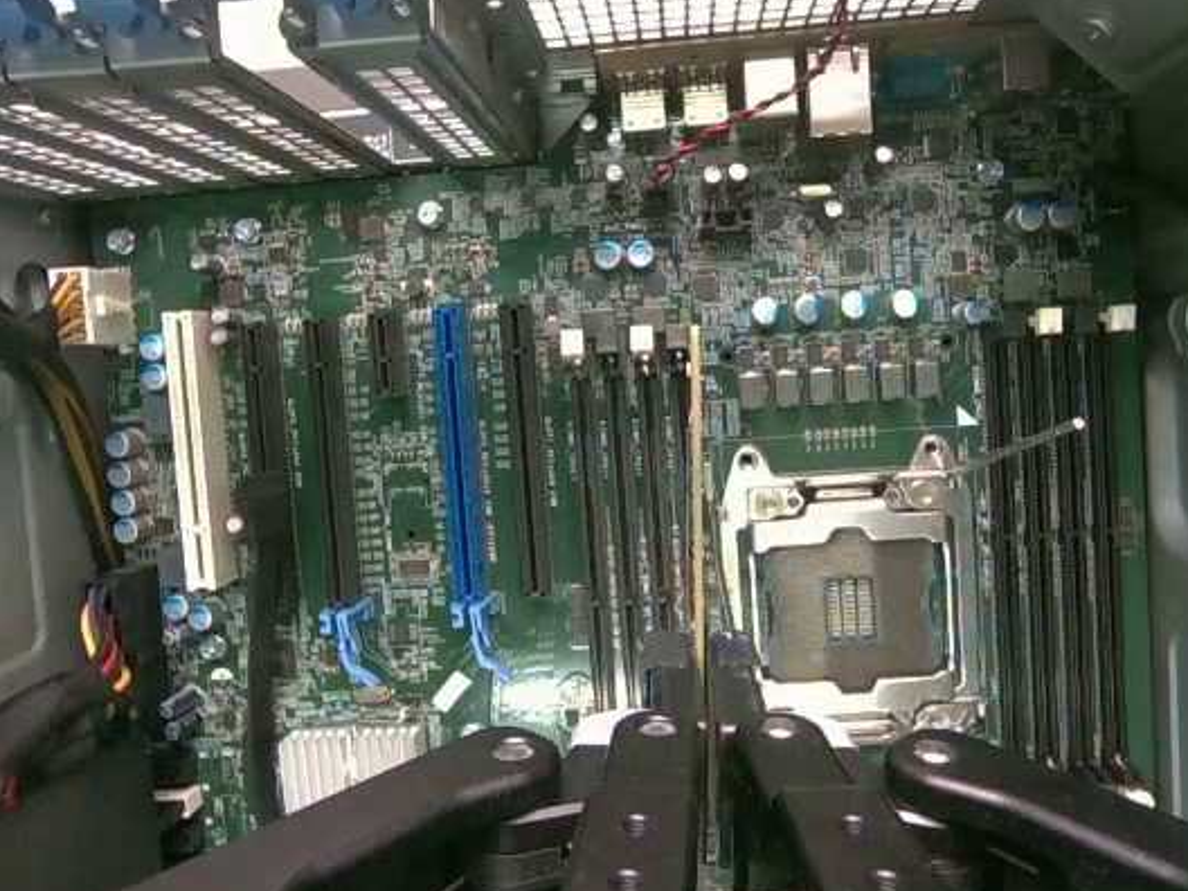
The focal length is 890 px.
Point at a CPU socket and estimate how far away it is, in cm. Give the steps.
Pixel: (851, 577)
Edge pixels: (730, 599), (977, 584)
Size in the image = √((977 − 730)² + (599 − 584)²) = 247 px
Real size ≈ 7.6 cm
Distance from the camera = focal length × real size / size in the image = 890 × 7.6 / 247 = 27.4 cm
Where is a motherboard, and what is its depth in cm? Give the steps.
Pixel: (471, 430)
Edge pixels: (111, 478), (1139, 411)
Size in the image = √((1139 − 111)² + (478 − 411)²) = 1030 px
Real size ≈ 32.1 cm
Distance from the camera = focal length × real size / size in the image = 890 × 32.1 / 1030 = 27.7 cm
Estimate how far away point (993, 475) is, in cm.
27.0
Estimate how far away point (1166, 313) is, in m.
0.258
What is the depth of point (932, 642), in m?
0.273
